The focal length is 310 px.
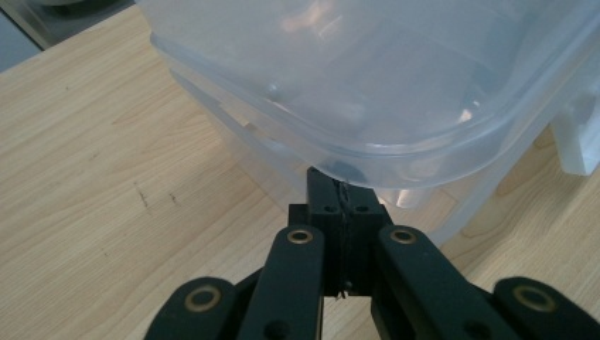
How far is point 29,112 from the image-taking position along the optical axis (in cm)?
31.1

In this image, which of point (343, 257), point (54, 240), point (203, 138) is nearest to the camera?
point (343, 257)

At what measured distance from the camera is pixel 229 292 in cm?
6.1

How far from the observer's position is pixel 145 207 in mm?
258

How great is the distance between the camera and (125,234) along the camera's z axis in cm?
23.7

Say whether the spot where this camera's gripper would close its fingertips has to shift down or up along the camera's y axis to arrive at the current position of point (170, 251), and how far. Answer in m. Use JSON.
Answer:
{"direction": "down", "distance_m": 0.055}

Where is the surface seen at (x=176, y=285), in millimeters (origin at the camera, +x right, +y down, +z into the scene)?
(-88, 82, 217)

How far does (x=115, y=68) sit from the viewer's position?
0.40 metres

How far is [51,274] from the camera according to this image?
206 millimetres

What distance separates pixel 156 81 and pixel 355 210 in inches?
15.65

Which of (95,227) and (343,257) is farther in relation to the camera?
(95,227)

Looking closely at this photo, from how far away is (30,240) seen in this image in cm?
21.9

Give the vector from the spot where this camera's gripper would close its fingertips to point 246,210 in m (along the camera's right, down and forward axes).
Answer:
(-0.058, 0.029, 0.165)

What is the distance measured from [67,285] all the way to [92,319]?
0.03 metres

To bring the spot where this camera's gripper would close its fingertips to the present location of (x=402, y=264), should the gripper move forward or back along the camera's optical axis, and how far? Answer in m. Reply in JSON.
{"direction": "back", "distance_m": 0.047}

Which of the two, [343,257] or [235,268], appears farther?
[235,268]

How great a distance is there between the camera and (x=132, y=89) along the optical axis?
0.38 metres

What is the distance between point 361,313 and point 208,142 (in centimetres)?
22.6

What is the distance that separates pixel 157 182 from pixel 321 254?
250mm

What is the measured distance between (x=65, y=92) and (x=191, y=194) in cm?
21.3

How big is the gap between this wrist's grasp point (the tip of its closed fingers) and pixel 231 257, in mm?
155

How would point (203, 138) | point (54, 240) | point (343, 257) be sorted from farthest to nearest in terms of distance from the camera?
point (203, 138) > point (54, 240) > point (343, 257)

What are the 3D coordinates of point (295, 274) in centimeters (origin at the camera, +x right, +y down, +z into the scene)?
(-0.1, 2.2, 6.4)

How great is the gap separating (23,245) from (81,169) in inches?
3.12

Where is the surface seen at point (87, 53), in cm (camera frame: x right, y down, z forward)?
(-29.0, -15.8, 41.4)

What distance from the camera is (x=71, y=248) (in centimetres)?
22.1
